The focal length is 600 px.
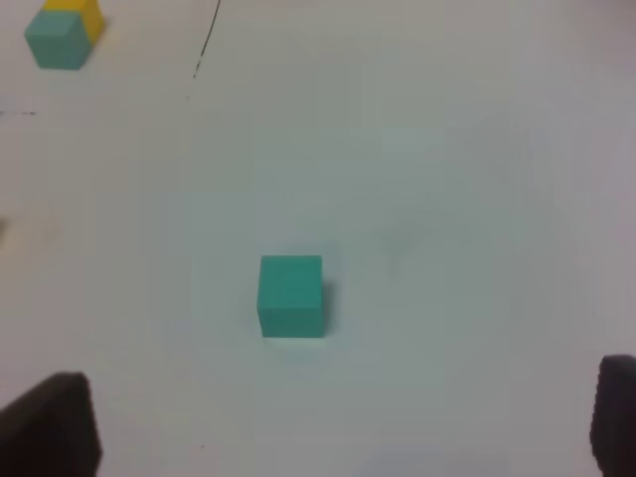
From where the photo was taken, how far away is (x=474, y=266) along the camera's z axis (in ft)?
1.420

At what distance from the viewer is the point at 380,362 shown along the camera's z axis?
0.385 meters

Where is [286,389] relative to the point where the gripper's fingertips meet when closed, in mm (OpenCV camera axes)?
(-23, 62, 253)

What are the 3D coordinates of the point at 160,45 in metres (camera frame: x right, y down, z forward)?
(-0.156, -0.190, 0.597)

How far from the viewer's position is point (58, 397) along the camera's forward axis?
0.105m

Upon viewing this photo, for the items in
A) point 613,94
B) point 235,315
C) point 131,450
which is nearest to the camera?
point 131,450

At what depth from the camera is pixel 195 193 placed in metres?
0.475

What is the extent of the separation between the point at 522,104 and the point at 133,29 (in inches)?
15.17

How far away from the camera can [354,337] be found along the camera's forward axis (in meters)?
0.396

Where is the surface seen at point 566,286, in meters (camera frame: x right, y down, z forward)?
(0.171, 0.033, 0.423)

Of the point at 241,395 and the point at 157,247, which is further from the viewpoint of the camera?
the point at 157,247

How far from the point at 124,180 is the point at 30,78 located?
0.170m

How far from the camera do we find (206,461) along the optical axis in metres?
0.345

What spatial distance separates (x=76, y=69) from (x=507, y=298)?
0.435 m

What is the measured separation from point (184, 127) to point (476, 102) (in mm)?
261

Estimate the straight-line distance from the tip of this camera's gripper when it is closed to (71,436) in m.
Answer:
0.048

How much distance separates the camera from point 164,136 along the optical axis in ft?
1.691

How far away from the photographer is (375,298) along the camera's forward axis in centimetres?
41.5

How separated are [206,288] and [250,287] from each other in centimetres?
3.1

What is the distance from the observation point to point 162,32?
0.611 metres

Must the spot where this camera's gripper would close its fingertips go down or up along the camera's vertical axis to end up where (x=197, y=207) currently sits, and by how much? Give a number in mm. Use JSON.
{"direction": "up", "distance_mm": 55}

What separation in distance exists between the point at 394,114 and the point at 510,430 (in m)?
0.290

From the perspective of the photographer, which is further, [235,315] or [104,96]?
[104,96]

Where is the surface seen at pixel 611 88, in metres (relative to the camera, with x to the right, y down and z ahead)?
(0.268, -0.138, 0.562)

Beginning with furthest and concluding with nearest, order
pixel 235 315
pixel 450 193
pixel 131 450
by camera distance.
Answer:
pixel 450 193 > pixel 235 315 > pixel 131 450

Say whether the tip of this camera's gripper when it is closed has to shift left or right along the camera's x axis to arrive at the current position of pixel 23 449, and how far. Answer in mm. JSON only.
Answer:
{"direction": "left", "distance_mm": 48}
